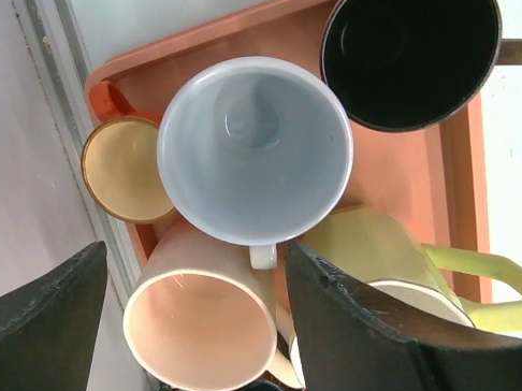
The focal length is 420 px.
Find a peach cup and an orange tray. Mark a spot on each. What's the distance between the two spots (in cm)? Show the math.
Peach cup: at (198, 327), depth ≈ 29.0 cm
Orange tray: at (396, 171), depth ≈ 27.1 cm
Difference in the image plane ≈ 16.7 cm
Depth difference = 29.0 − 27.1 = 1.9 cm
Distance = √(difference in the image plane² + depth difference²) = √(16.7² + 1.9²) = 16.8 cm
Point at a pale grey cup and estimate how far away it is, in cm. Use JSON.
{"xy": [254, 149], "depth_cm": 25.6}
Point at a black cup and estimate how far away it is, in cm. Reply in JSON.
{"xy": [410, 42], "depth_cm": 22.7}
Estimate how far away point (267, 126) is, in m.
0.25
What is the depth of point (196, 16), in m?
0.27
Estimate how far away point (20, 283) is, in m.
0.30
